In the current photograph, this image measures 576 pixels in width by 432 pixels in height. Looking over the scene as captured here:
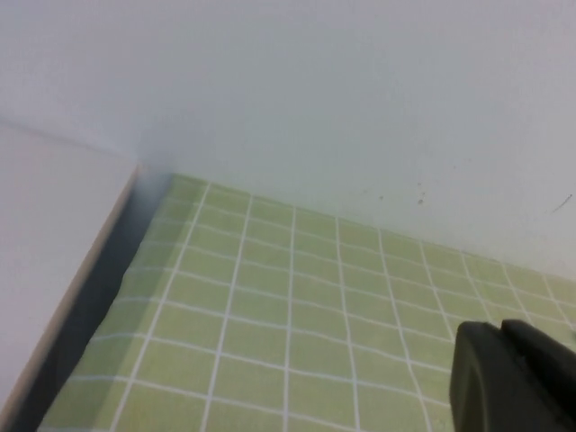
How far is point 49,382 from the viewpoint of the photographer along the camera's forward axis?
1.131ft

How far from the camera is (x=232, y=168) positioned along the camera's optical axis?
582 mm

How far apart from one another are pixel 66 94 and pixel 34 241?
189mm

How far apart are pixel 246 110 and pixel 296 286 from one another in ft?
0.641

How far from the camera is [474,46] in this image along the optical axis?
0.522 m

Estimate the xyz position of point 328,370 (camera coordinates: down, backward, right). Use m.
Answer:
(0.103, -0.382, 0.031)

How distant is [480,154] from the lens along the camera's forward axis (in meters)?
0.580

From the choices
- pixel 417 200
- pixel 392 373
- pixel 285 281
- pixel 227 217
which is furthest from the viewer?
pixel 417 200

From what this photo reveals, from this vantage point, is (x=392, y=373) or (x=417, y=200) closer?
(x=392, y=373)

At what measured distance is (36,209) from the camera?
45.1 cm

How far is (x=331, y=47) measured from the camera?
519 mm

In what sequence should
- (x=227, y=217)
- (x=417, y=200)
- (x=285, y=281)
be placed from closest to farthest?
(x=285, y=281) < (x=227, y=217) < (x=417, y=200)

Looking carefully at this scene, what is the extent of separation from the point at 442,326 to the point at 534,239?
233 millimetres

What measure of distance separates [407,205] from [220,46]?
0.266 metres

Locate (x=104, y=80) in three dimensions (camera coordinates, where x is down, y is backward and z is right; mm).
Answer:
(-139, -532, -174)

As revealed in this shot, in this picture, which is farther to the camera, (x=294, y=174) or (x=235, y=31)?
(x=294, y=174)

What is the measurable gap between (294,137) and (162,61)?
0.149m

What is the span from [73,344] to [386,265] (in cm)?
29.8

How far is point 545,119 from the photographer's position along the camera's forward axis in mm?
558

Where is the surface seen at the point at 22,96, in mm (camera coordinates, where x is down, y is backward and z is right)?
(-125, -540, -258)

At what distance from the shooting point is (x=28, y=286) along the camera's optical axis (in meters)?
0.371

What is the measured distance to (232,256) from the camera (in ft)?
1.557

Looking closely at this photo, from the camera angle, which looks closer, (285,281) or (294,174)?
(285,281)
